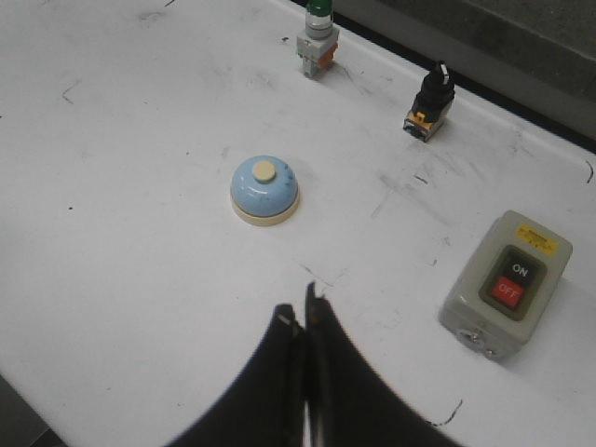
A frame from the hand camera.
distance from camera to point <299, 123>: 46.7 centimeters
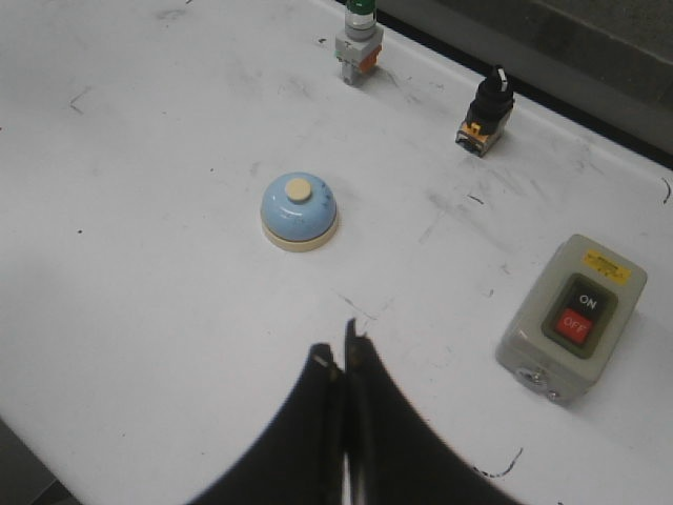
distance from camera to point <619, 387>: 35.7 centimeters
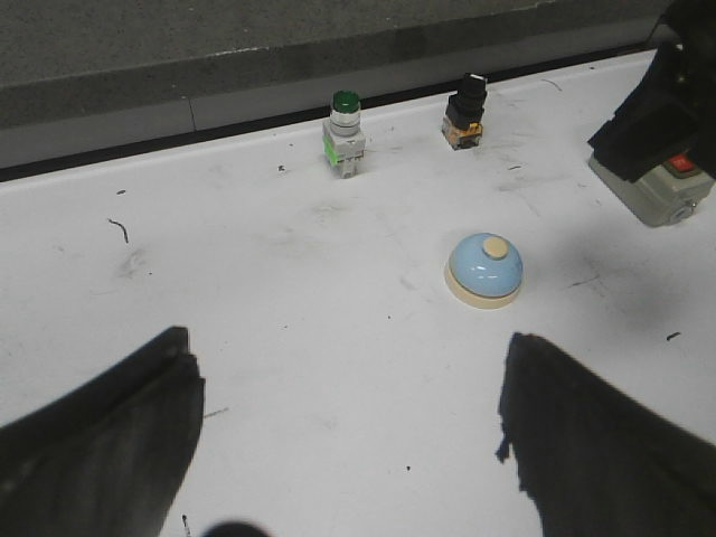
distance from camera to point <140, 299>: 42.8 centimeters
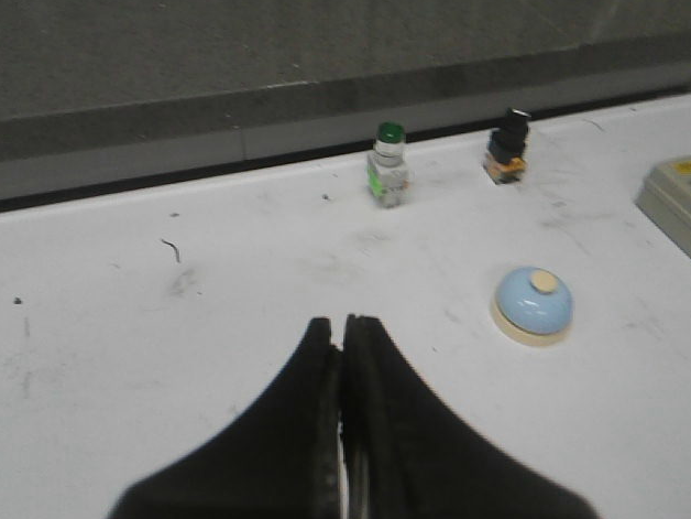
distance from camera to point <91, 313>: 43.3 centimeters
